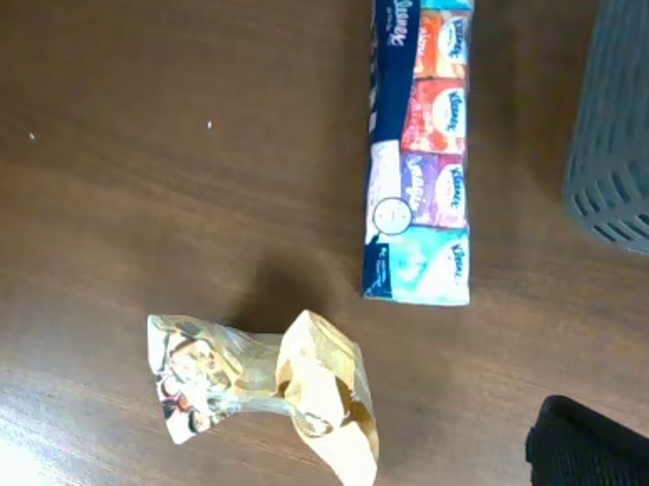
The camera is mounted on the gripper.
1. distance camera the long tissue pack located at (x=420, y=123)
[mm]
Somewhere near 402 millimetres.
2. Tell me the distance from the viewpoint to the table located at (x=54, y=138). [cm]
46.7 centimetres or so.
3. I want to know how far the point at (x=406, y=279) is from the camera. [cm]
I'd say 38.9 centimetres.
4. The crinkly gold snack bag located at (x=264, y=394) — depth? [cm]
Its depth is about 37.9 centimetres.
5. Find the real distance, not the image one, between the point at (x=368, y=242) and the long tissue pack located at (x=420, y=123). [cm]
I'd say 9.4 centimetres.
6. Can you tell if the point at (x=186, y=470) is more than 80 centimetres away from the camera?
No.
